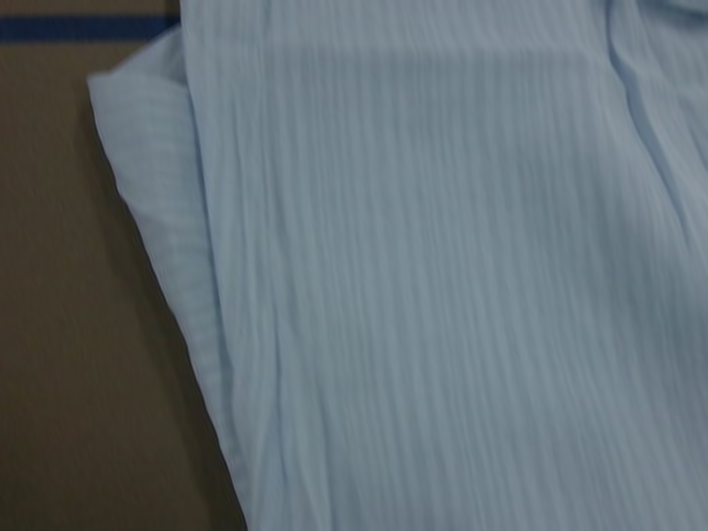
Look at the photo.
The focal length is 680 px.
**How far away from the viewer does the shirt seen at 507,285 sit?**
~212 mm

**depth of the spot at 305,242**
~205 mm

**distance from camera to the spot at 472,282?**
~210 mm

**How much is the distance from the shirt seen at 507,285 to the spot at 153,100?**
~122 mm

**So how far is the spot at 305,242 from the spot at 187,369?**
~50 mm

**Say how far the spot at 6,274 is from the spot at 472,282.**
~136 mm

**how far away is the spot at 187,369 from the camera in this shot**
~197 mm

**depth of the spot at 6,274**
~199 mm

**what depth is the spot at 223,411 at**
~185 mm

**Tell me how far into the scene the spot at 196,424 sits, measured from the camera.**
~193 mm

